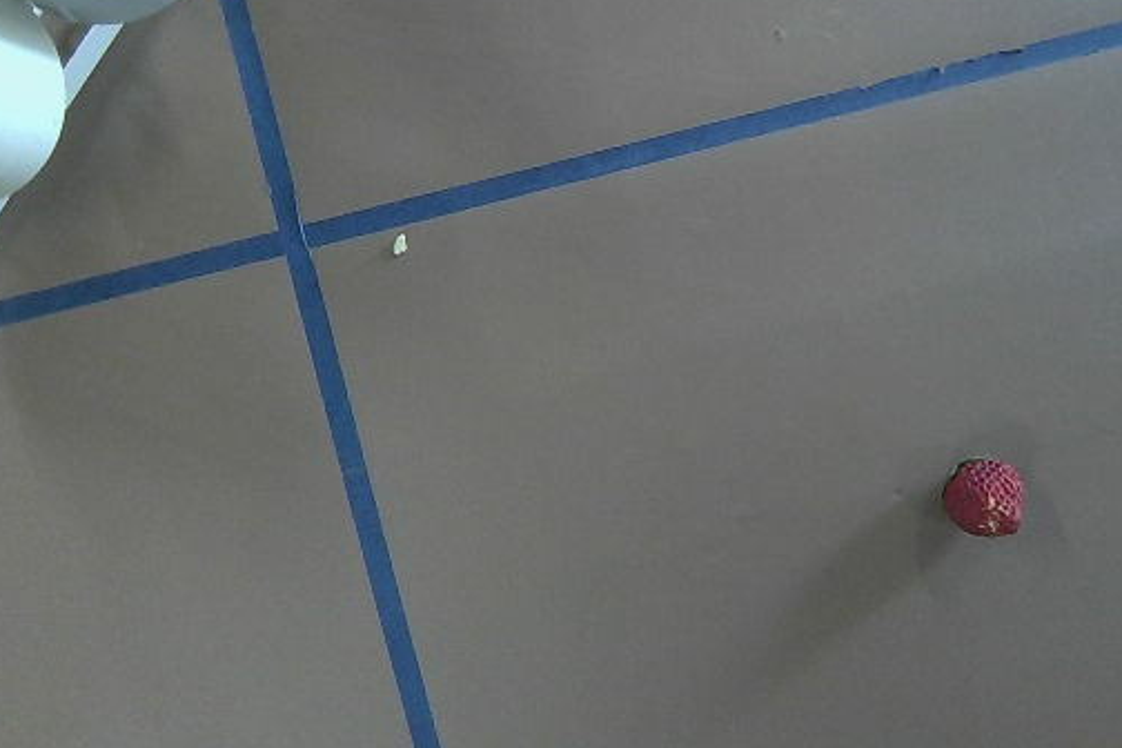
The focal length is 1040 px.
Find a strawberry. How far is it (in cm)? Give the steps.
Position in the image: (980, 493)
Opposite edges: (942, 497), (1022, 497)
Size in the image = 1022 - 942 = 80 px
Physical size ≈ 3.0 cm
Depth = focal length · physical size / size in the image = 1040 · 3.0 / 80 = 39.0 cm
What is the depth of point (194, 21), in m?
0.401
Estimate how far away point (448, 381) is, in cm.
40.6
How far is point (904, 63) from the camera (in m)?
0.422
